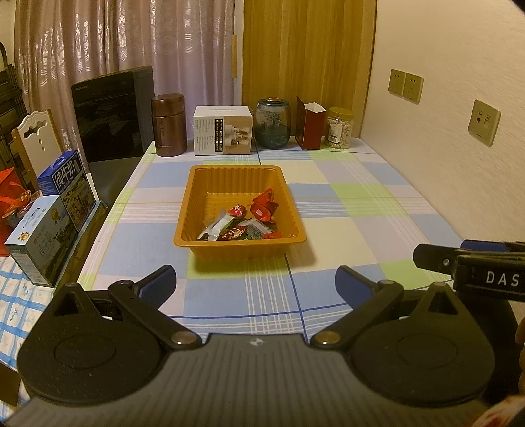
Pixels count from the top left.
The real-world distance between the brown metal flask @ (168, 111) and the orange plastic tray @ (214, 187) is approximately 31 centimeters.
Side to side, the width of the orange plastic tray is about 21 centimeters.
